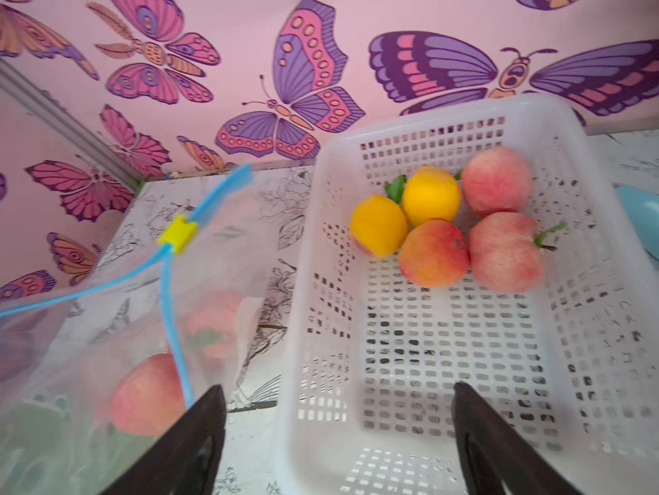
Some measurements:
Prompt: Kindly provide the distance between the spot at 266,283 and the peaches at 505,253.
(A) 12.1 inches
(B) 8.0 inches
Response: (A)

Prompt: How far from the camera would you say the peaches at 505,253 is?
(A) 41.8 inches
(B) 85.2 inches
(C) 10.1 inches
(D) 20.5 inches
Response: (C)

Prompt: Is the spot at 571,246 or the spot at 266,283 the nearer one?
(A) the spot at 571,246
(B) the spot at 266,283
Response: (A)

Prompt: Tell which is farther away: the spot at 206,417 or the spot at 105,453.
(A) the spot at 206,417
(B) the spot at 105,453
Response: (B)

